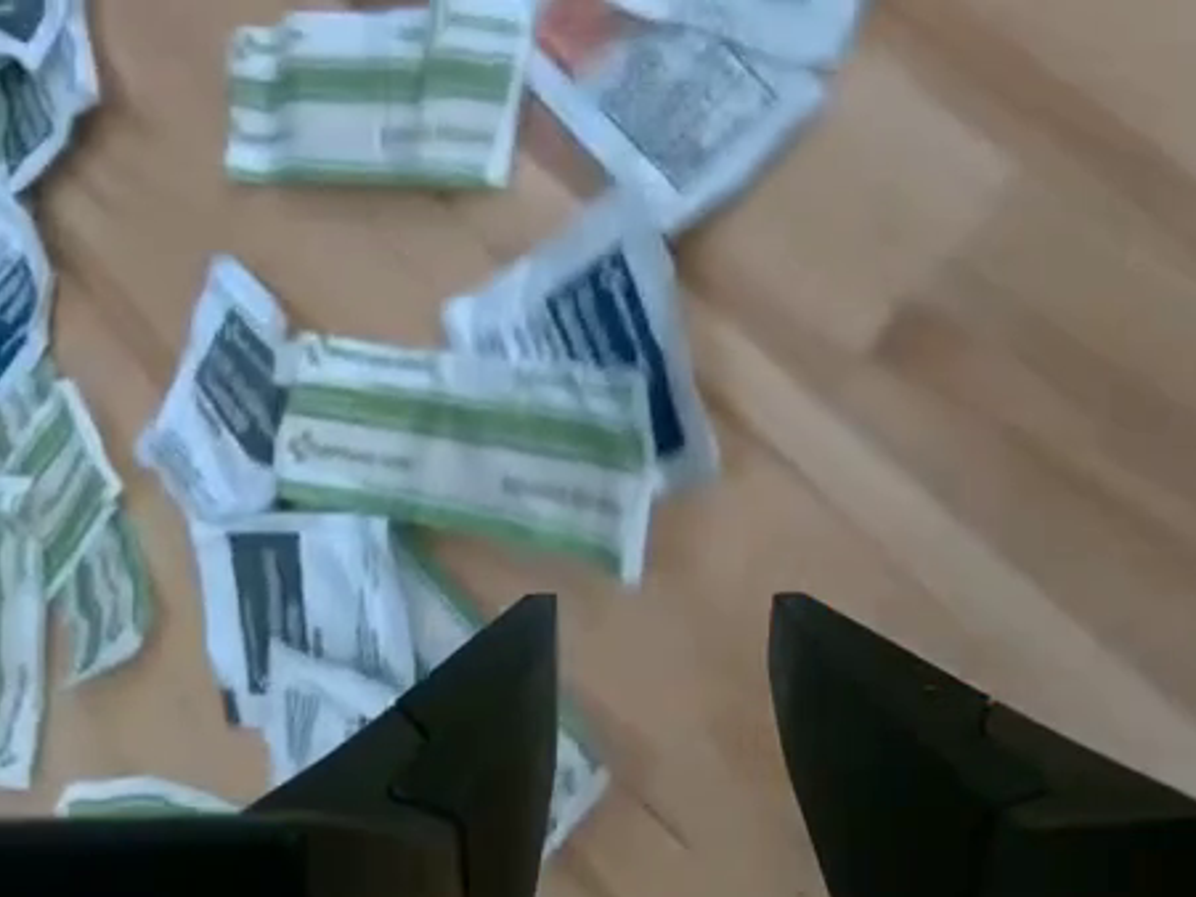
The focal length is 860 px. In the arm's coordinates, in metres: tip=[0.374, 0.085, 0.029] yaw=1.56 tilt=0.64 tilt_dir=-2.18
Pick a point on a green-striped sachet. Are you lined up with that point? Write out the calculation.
Green-striped sachet: pixel (473, 455)
Spot straight below the gripper: (772, 590)
Error right in the picture ~ -0.055 m
Error up in the picture ~ 0.021 m
Picture right, in the arm's axes = (cos(yaw), sin(yaw)) = (cos(1.56), sin(1.56)) = (0.011, 1.000)
Picture up, in the arm's axes = (-sin(yaw), cos(yaw)) = (-1.000, 0.011)
Move = error right * picture right + error up * picture up = -0.055 * (0.011, 1.000) + 0.021 * (-1.000, 0.011) = (-0.022, -0.055) m
Target = tip + move = (0.374, 0.085) + (-0.022, -0.055) = (0.352, 0.030) m
Length of the move = sqrt((-0.022)**2 + (-0.055)**2) = 0.059 m
Lined up (within 0.02 m)? 0.059 >= 0.02, so no
